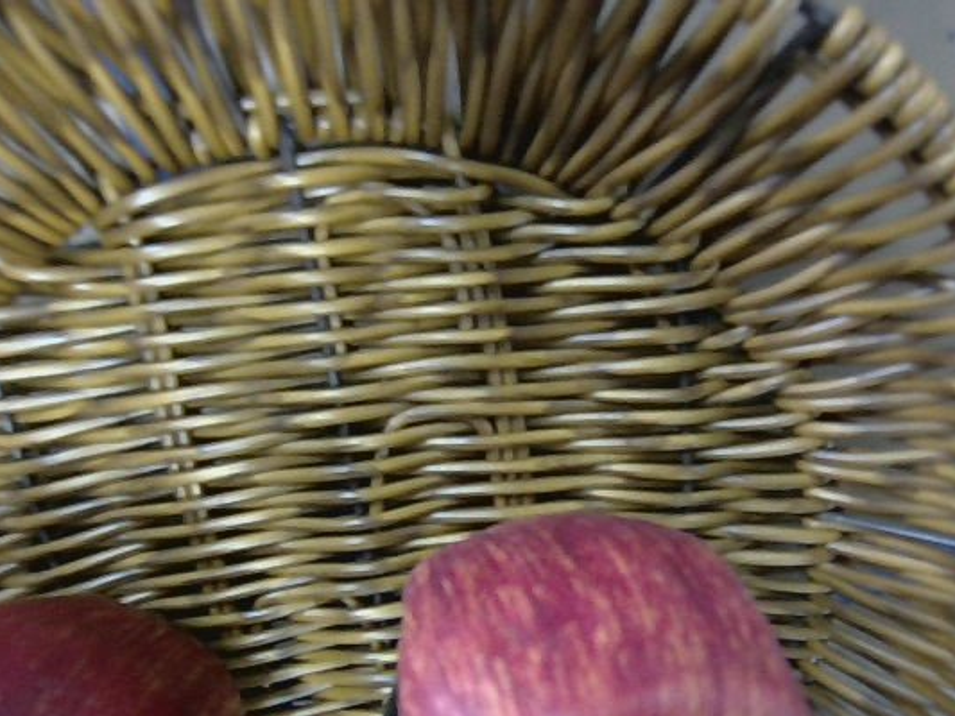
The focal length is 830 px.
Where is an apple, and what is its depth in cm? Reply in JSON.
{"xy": [602, 702], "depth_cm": 10.4}
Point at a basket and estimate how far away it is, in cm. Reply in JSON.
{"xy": [312, 290], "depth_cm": 18.2}
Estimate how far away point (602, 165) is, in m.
0.174
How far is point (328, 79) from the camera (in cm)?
16.1
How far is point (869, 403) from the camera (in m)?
0.177
